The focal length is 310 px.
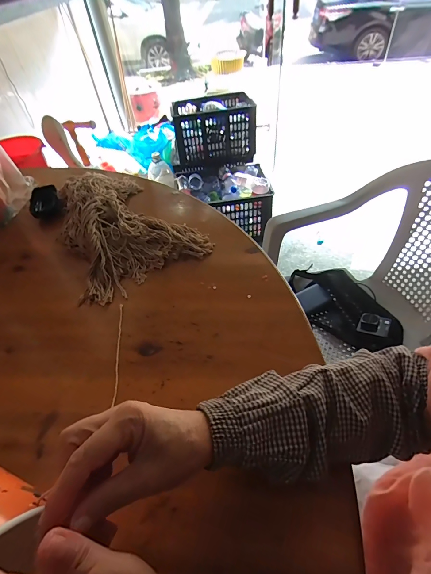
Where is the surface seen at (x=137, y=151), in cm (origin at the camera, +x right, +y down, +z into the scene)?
(-52.3, -91.0, 205.1)

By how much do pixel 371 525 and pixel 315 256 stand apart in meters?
1.338

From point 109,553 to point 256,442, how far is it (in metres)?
0.123

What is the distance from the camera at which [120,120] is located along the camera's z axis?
8.317 ft

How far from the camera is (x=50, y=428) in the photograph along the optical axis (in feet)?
1.182

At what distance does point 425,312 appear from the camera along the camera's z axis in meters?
0.810

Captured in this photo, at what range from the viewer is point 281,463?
0.257m

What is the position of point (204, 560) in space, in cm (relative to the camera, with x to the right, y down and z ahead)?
(-1.0, 24.3, 27.2)

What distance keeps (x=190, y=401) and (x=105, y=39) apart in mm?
2758

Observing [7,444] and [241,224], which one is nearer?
[7,444]

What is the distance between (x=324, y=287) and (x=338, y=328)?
140 mm

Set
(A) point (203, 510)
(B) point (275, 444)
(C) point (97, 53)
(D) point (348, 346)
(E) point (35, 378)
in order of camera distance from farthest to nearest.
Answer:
(C) point (97, 53) → (D) point (348, 346) → (E) point (35, 378) → (A) point (203, 510) → (B) point (275, 444)

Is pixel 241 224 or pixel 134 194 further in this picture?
pixel 241 224

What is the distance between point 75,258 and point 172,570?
471 millimetres

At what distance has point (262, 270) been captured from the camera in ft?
1.651

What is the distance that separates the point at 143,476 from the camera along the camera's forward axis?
21.6cm

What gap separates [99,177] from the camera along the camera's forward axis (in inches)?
26.06

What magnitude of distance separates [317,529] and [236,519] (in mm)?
74

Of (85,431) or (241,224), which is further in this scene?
(241,224)

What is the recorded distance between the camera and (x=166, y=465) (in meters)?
0.220

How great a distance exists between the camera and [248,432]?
25.2cm

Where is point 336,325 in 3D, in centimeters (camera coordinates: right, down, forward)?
(34.0, 10.7, 86.1)

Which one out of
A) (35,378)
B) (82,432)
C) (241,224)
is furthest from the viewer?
(241,224)
